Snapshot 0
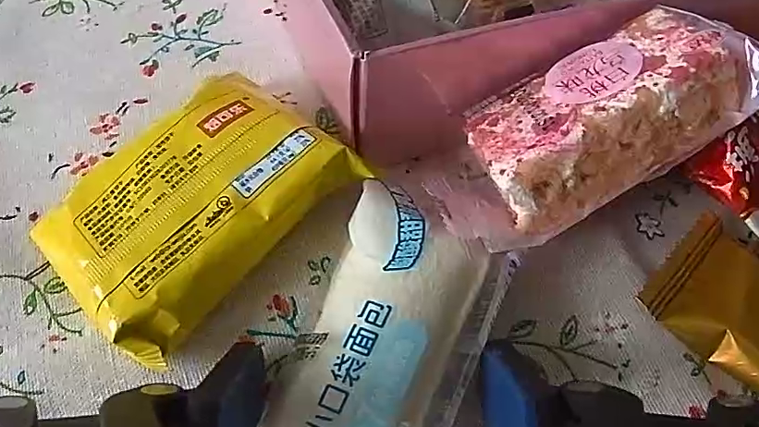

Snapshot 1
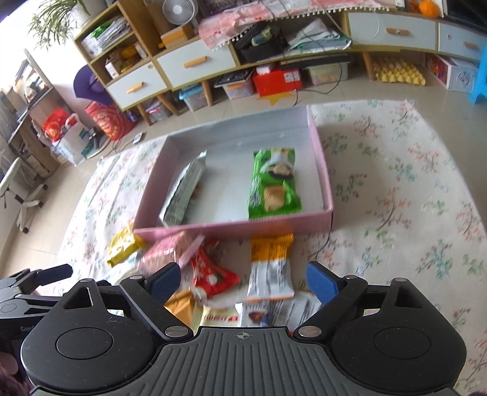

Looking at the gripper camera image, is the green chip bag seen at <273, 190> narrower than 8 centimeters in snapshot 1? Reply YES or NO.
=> YES
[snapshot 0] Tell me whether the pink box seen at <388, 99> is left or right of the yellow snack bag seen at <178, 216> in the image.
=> right
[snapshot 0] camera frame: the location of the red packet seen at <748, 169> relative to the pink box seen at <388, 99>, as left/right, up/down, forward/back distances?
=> right 8.2 centimeters, down 1.3 centimeters, forward 0.2 centimeters
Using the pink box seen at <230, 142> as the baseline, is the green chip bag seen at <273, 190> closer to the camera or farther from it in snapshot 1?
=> closer
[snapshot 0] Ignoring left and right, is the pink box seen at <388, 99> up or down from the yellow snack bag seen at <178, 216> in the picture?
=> up
